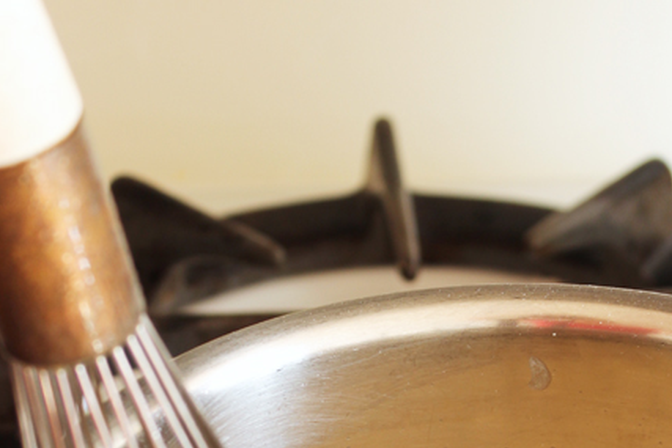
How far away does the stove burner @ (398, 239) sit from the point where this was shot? 56.4 centimeters
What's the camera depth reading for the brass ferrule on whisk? 32.9 centimeters
